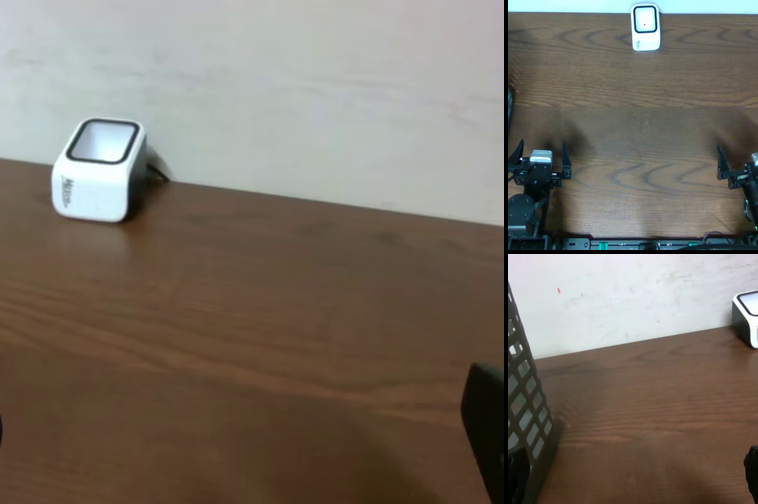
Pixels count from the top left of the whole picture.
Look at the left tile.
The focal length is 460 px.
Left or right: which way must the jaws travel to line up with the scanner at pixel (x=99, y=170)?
left
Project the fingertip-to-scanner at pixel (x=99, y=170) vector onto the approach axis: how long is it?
approx. 41.2 cm
